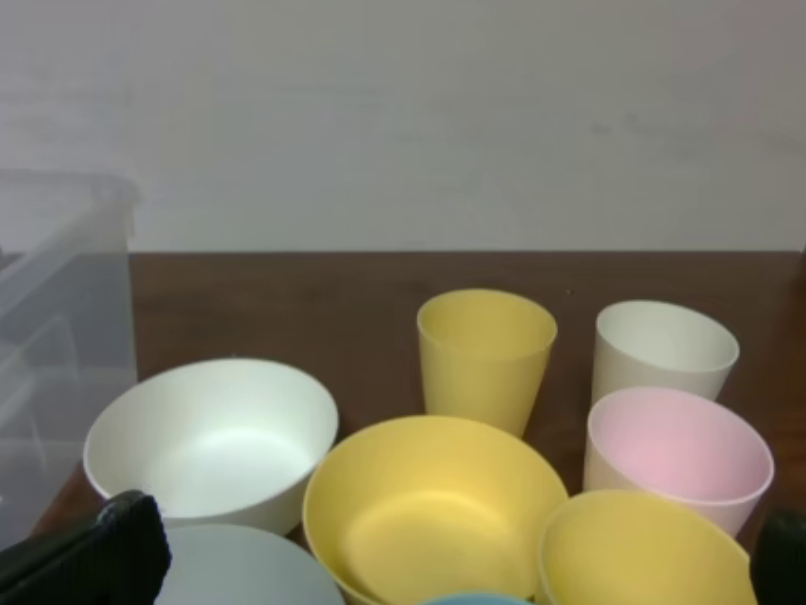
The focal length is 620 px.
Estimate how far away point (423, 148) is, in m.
0.585
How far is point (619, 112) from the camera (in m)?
0.600
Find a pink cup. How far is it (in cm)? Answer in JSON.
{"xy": [676, 448], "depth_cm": 30.7}
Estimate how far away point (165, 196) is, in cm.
56.7
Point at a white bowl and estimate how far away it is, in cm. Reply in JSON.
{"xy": [213, 439], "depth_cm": 35.7}
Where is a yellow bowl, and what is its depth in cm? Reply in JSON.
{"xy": [431, 497], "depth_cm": 33.3}
